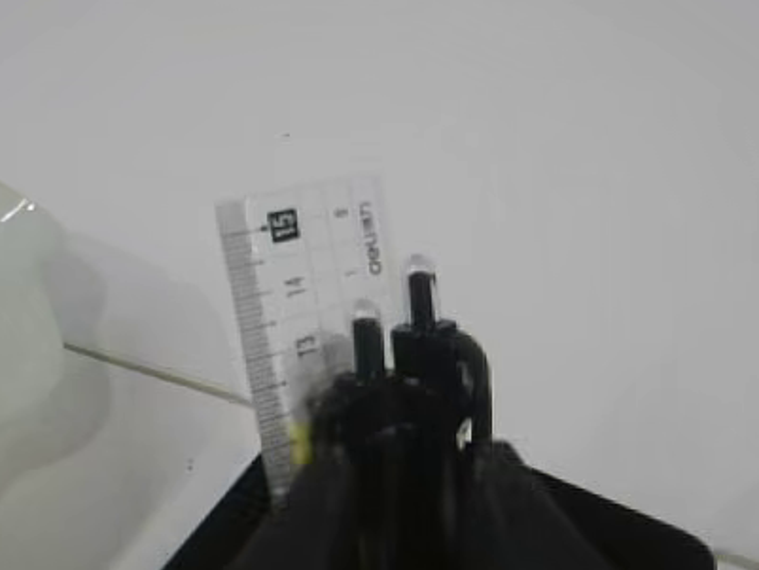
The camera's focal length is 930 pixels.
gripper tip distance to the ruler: 42 millimetres
